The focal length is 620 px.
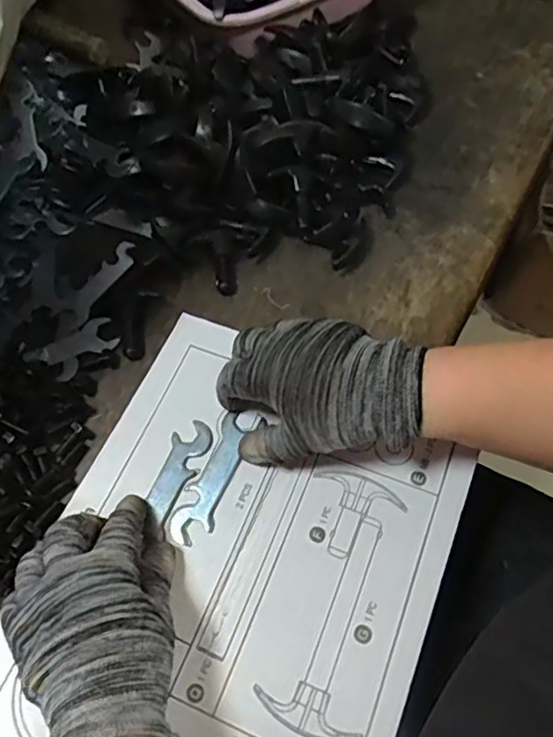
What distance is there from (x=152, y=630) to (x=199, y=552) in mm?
76

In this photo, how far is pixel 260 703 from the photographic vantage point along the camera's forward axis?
0.331 m

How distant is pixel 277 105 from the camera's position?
0.502m

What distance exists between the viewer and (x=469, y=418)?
339 millimetres

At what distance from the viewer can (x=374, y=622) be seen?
1.146 feet

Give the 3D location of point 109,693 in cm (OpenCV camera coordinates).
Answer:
(-7.5, 14.5, 27.5)

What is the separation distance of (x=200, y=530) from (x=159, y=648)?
8.8 cm

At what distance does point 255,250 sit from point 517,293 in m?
0.912

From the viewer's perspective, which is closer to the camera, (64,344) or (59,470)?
(59,470)

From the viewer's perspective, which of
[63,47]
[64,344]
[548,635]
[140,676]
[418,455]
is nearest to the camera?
[548,635]

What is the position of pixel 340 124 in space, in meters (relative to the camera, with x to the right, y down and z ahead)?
(0.052, -0.200, 0.506)

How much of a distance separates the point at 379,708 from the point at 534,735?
0.116m

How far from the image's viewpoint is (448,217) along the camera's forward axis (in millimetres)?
500

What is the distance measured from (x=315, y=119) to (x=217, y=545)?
0.335m

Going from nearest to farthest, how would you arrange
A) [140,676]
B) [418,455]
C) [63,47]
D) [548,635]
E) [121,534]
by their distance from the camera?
[548,635] → [140,676] → [121,534] → [418,455] → [63,47]

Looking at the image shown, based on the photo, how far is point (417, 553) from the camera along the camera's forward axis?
1.201 feet

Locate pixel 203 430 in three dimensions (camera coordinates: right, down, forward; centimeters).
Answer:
(-4.8, 4.1, 40.9)

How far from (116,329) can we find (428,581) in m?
0.273

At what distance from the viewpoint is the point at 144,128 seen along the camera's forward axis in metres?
0.514

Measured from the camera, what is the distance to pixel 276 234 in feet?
1.611

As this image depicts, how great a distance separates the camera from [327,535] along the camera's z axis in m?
0.374

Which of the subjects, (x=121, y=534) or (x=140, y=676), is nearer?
(x=140, y=676)

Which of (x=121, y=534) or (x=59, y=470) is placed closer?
(x=121, y=534)
